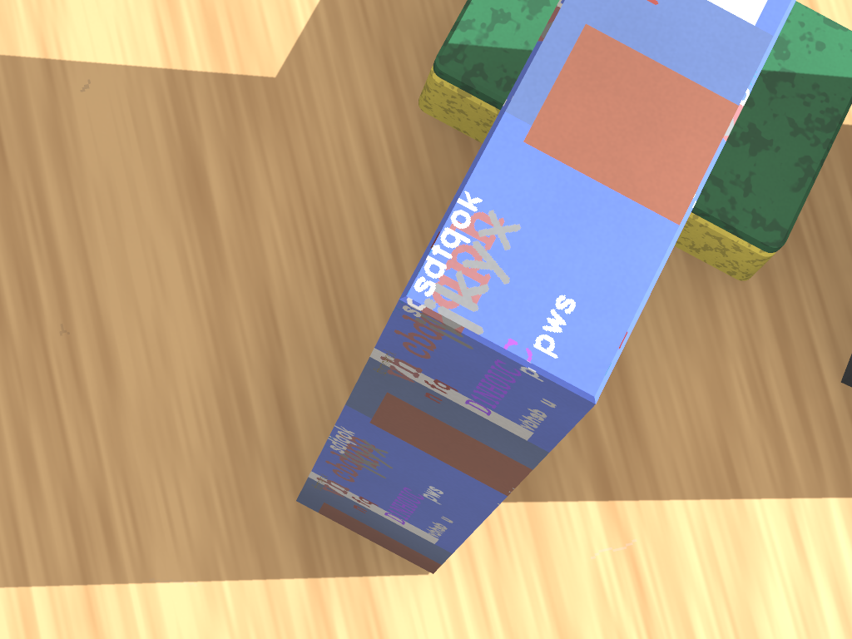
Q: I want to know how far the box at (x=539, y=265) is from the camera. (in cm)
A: roughly 37.5 cm
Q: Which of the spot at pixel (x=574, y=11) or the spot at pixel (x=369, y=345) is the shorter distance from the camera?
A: the spot at pixel (x=574, y=11)
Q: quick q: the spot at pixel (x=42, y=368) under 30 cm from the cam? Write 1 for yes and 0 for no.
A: 0
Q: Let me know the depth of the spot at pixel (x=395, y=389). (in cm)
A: roughly 41.6 cm
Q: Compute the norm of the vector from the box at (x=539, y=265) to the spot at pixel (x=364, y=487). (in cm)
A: roughly 12.8 cm
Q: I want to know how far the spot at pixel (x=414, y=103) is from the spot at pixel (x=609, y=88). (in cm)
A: roughly 18.2 cm
